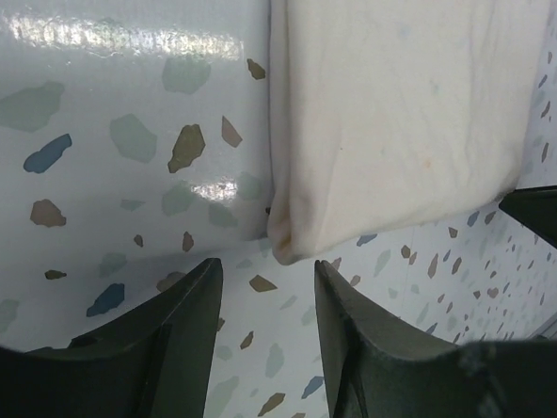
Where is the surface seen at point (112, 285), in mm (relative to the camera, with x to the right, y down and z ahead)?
(-63, 29, 140)

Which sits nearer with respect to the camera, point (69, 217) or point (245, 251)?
point (69, 217)

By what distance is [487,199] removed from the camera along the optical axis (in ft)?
0.855

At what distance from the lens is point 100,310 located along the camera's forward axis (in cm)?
14.0

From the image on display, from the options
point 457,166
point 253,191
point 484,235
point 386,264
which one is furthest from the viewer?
point 484,235

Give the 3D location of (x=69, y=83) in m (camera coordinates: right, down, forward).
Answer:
(-0.065, -0.039, 0.115)

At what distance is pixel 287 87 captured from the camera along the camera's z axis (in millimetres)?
154

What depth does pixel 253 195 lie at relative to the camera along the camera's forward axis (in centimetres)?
16.7

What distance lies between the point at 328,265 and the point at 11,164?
4.18 inches

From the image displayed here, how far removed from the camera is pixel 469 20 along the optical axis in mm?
204

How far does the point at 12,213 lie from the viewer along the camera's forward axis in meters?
0.116

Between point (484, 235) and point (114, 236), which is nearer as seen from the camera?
point (114, 236)

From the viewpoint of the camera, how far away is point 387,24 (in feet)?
0.560

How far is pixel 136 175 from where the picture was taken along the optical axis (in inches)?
5.30

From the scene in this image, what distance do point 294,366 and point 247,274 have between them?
77 mm

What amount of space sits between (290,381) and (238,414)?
0.116ft

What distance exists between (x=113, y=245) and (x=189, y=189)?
3.5 centimetres

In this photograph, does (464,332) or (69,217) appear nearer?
(69,217)

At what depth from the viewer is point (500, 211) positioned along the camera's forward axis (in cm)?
33.4

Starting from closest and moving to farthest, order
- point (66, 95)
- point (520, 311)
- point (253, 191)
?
1. point (66, 95)
2. point (253, 191)
3. point (520, 311)

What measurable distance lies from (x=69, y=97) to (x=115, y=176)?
2.9 cm

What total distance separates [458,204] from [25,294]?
0.761ft

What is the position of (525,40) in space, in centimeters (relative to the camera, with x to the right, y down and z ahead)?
(17.2, -11.8, 24.8)
